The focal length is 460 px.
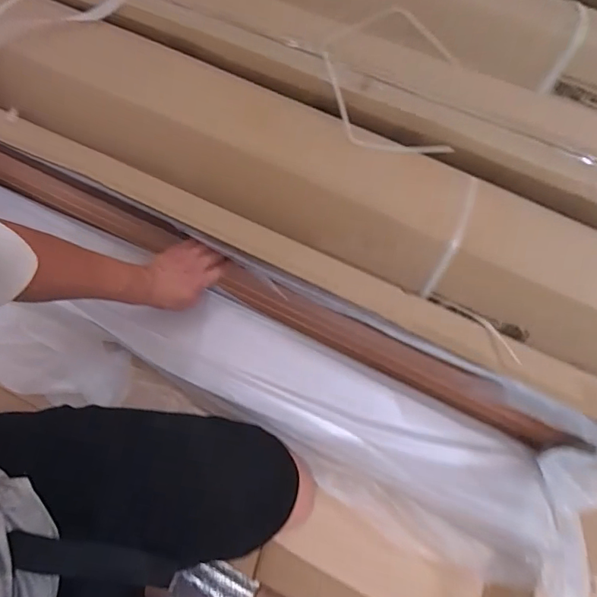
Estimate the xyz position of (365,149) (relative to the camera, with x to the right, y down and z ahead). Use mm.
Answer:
(101, -243, 783)

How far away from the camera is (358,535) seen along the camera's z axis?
0.739 m

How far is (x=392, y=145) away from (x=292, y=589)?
709 mm

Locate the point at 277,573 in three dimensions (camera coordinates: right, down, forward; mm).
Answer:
(-37, 408, 676)

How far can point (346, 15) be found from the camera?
0.805 meters

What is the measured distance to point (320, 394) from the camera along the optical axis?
767 mm

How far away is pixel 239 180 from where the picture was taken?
2.400ft

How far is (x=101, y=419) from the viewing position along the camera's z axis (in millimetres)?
568

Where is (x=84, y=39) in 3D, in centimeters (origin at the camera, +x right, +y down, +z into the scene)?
(-39.5, -47.3, 79.7)

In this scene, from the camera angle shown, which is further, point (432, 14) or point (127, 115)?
point (432, 14)

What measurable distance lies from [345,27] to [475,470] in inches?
29.22

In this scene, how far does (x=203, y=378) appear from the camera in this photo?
729 mm

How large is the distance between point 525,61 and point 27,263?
865mm

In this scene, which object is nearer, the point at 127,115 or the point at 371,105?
the point at 127,115

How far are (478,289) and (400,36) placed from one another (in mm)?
448

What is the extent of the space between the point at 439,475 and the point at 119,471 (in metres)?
0.469

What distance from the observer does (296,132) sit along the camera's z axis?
2.544 ft

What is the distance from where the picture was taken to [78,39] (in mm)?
796

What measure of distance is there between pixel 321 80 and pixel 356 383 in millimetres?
519

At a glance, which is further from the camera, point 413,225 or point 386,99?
point 386,99

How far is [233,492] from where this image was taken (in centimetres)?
58.0
